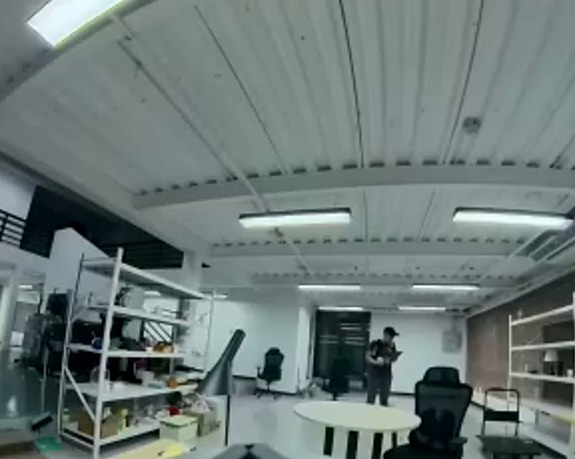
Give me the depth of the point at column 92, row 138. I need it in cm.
236.8 cm.
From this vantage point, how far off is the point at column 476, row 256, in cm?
378.5 cm.
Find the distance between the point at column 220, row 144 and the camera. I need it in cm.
252.2 cm.
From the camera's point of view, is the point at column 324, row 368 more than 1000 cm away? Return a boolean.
False
